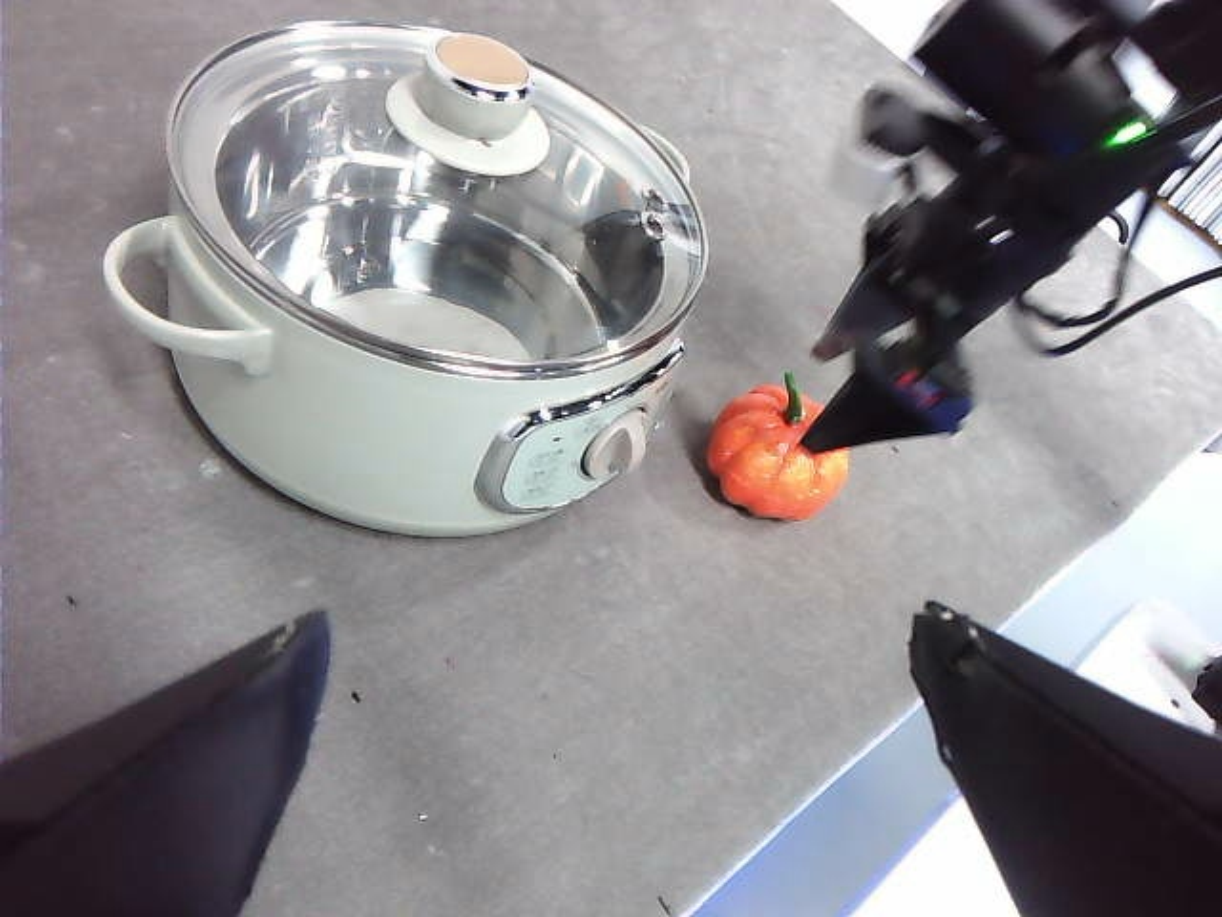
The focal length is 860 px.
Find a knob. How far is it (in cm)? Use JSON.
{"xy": [617, 449], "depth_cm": 40.3}
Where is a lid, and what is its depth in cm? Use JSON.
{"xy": [524, 247], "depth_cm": 49.4}
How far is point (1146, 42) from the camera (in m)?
0.31
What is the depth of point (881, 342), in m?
0.42
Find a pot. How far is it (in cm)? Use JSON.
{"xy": [430, 256], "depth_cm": 51.5}
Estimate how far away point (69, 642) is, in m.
0.36
